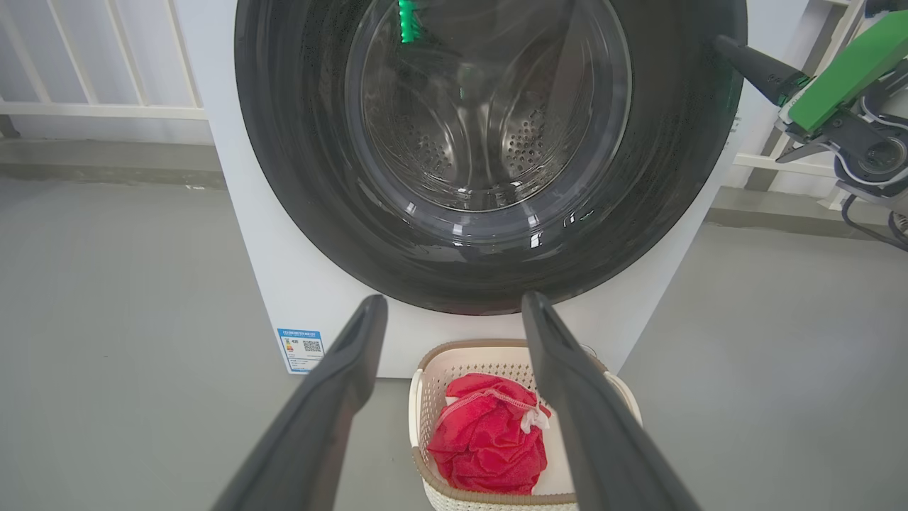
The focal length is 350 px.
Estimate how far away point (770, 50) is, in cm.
32.2
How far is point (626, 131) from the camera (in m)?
0.352
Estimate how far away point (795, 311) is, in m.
0.850
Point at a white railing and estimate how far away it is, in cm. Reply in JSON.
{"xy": [92, 111], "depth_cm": 106.1}
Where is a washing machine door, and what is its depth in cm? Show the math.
Position in the image: (297, 177)
Edges: (257, 157), (717, 157)
Size in pixels = 717 − 257 = 460 px
Actual size ≈ 46.0 cm
Distance = focal length × actual size ÷ size in pixels = 350 × 46.0 ÷ 460 = 35.0 cm
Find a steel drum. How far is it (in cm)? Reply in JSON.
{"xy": [489, 135], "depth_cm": 40.3}
